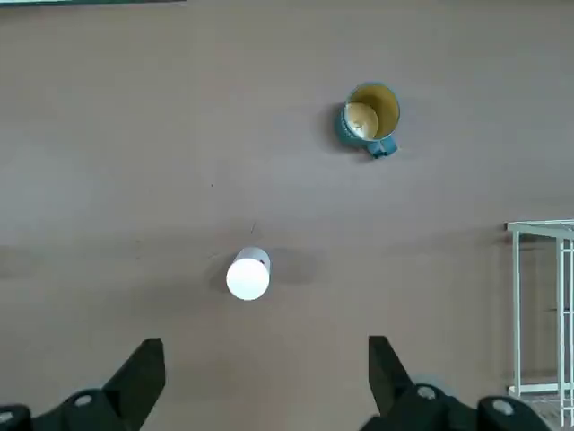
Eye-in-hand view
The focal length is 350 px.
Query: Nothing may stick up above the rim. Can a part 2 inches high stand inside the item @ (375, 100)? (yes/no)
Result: Yes
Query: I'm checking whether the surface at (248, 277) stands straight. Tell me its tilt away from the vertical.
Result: Approx. 89°
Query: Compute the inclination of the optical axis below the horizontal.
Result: Approx. 87°
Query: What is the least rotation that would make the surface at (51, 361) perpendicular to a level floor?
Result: Approx. 90°
